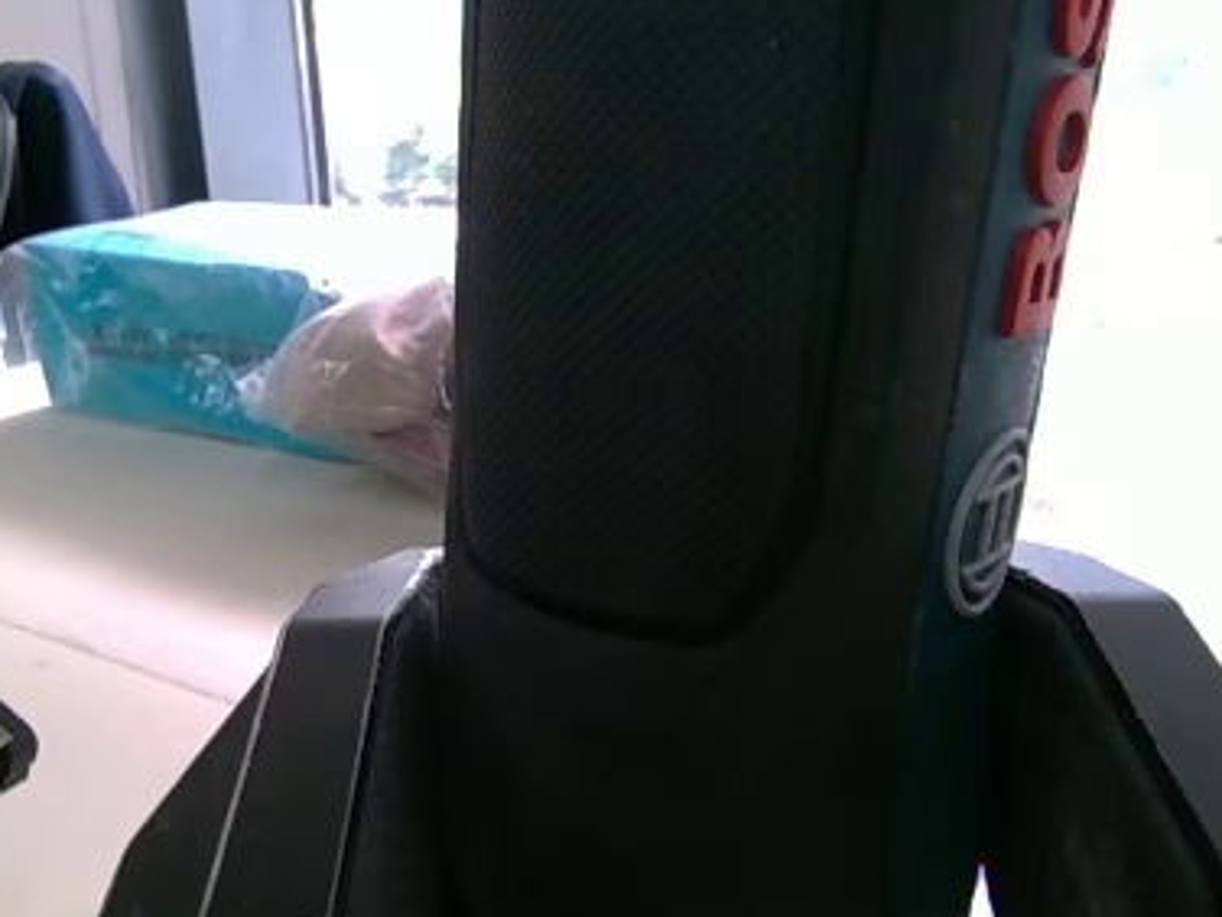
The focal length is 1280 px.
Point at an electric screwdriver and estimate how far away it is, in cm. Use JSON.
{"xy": [762, 294], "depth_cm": 6.4}
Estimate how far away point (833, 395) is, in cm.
6.5
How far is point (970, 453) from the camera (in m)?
0.067
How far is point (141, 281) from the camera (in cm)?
60.4
